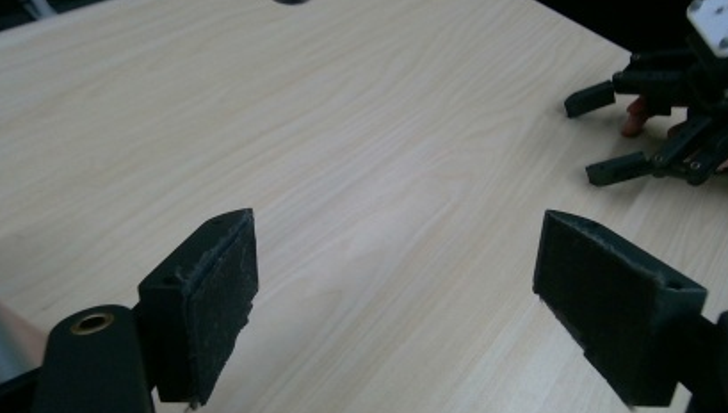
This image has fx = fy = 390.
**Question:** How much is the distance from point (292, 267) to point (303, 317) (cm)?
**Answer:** 3.3cm

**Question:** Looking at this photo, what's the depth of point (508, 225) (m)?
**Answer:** 0.290m

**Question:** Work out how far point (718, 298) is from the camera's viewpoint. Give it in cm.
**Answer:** 28.1cm

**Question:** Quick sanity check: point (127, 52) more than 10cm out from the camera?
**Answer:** yes

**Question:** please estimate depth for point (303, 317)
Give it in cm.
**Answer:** 23.0cm

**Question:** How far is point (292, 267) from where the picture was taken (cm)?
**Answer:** 24.7cm

